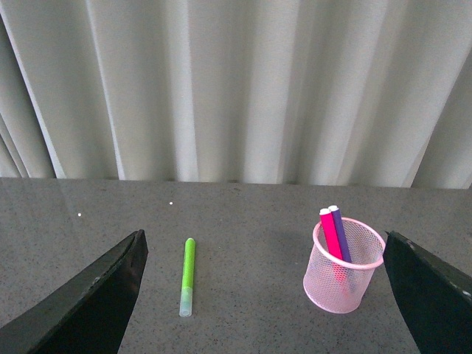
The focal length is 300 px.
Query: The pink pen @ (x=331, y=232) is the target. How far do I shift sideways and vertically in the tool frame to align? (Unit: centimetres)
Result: Move 11.1 centimetres to the right and 17.0 centimetres down.
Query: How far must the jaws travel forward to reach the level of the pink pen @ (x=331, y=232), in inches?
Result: Approximately 8.2 inches.
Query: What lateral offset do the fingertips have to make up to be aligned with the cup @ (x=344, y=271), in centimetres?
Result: Something like 11.9 centimetres to the right.
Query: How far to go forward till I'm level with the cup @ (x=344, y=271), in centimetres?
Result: Roughly 16.8 centimetres.
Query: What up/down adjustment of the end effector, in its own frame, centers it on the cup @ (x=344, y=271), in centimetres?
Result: The up/down move of the end effector in its own frame that lines it up with the cup @ (x=344, y=271) is 19.4 centimetres down.
